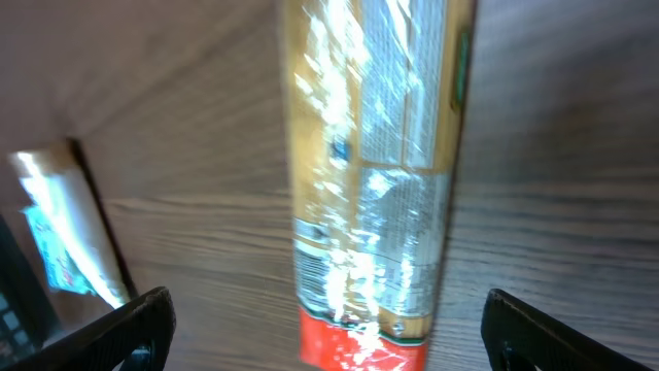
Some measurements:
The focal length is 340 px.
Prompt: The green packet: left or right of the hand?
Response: left

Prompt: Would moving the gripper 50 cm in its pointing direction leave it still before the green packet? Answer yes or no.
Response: No

